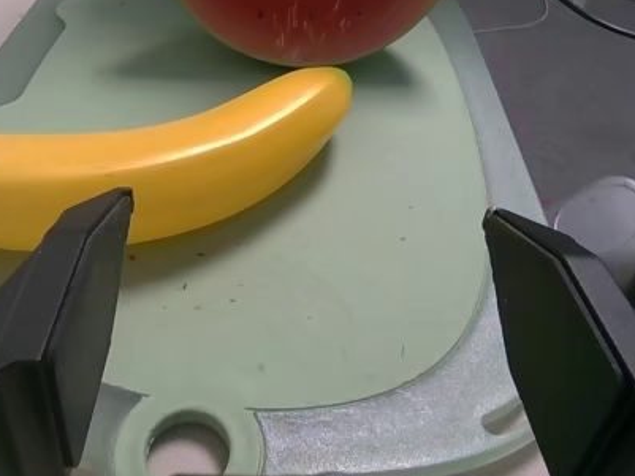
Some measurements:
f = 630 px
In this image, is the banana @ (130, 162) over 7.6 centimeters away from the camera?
Yes.

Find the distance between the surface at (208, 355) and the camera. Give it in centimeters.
Approximately 17.2 centimeters.

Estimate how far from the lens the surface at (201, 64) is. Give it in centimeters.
Approximately 27.6 centimeters.

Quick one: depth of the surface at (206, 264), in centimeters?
Approximately 19.5 centimeters.

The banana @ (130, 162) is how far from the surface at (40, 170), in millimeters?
Approximately 24 millimeters.

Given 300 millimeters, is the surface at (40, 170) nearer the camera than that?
Yes.

